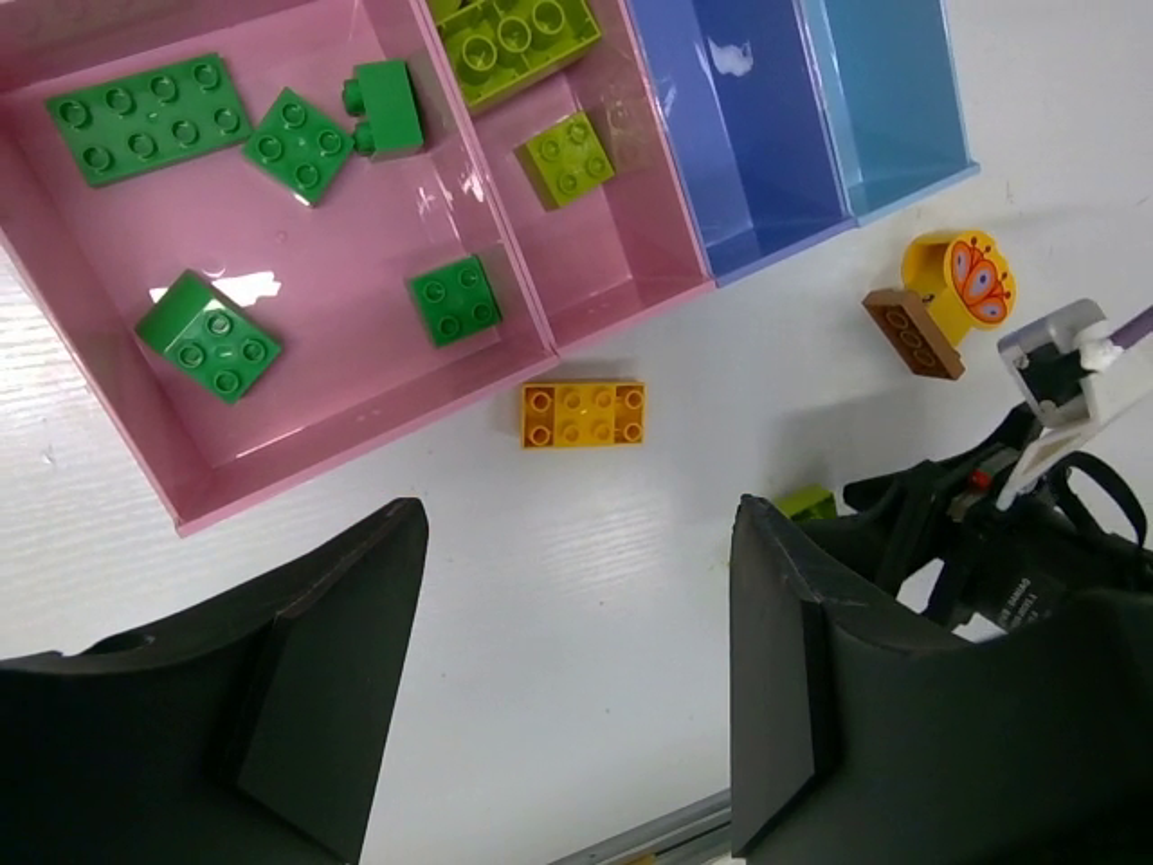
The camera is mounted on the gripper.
For an arm entering from the left edge of the camera's view, which of the butterfly or the orange-yellow brick seen at (x=582, y=413) is first in line?
the orange-yellow brick
Which sits closer to the frame's right border: the butterfly or the orange-yellow brick seen at (x=582, y=413)?
the butterfly
Scanning this photo from bottom to top, which do you reach first, the butterfly or the orange-yellow brick seen at (x=582, y=413)?
the orange-yellow brick
